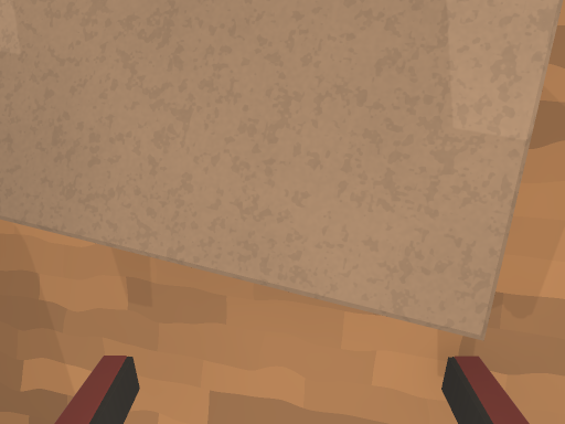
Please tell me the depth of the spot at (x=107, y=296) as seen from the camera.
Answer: About 13.6 centimeters
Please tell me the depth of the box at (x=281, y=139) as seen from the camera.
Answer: About 4.7 centimeters
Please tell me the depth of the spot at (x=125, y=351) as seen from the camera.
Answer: About 13.5 centimeters
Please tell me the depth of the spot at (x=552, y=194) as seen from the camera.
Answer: About 10.9 centimeters
